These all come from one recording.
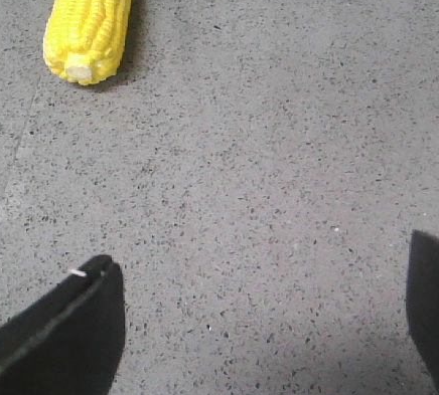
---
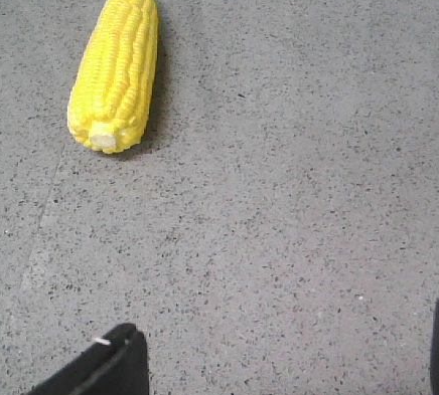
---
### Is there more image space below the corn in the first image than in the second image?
Yes.

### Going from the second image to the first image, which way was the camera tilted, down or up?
Down.

